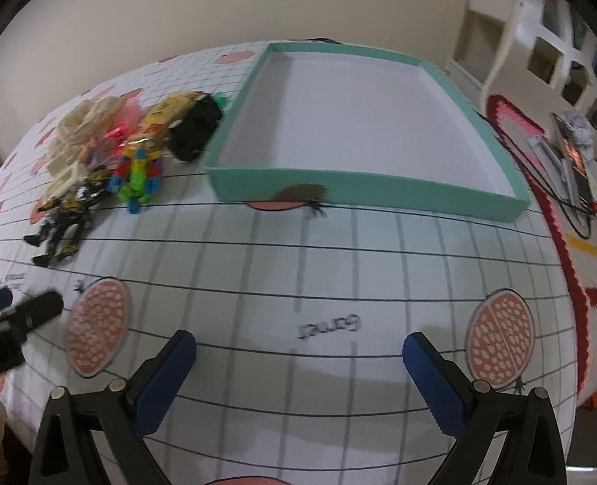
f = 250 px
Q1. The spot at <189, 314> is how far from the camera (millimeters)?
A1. Approximately 114 millimeters.

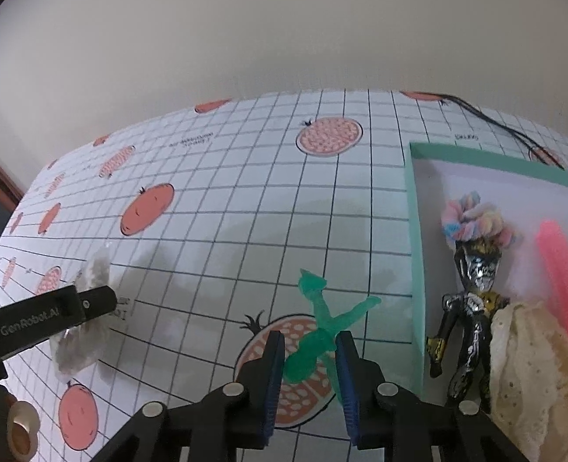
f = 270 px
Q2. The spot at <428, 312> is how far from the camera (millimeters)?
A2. Approximately 130 millimeters.

